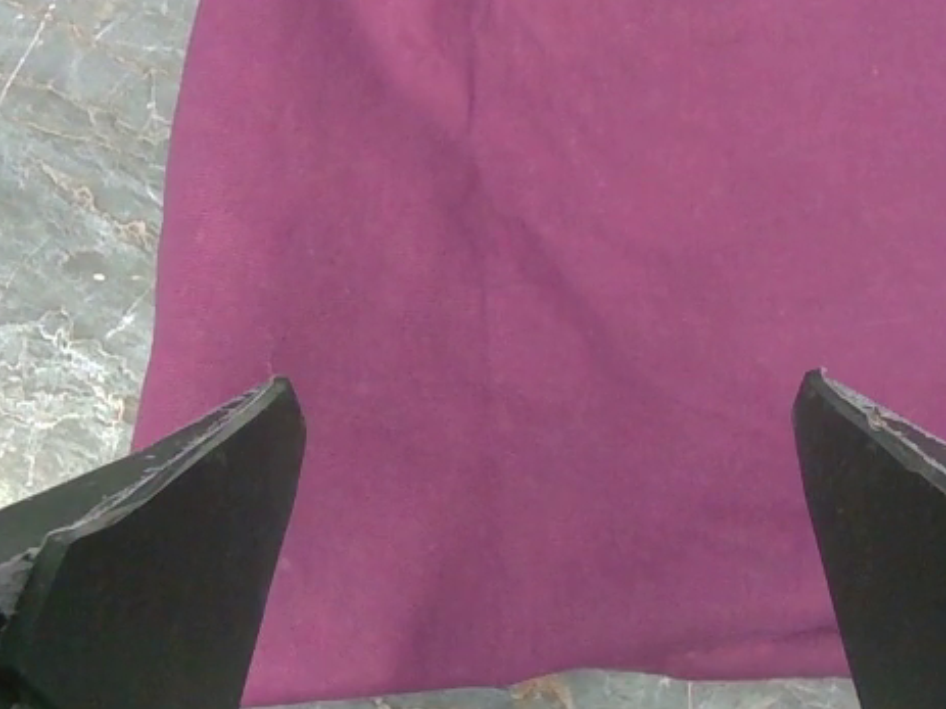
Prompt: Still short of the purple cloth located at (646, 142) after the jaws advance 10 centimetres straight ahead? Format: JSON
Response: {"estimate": true}

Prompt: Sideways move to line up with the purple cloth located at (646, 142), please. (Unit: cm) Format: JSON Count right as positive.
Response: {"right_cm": 3.5}

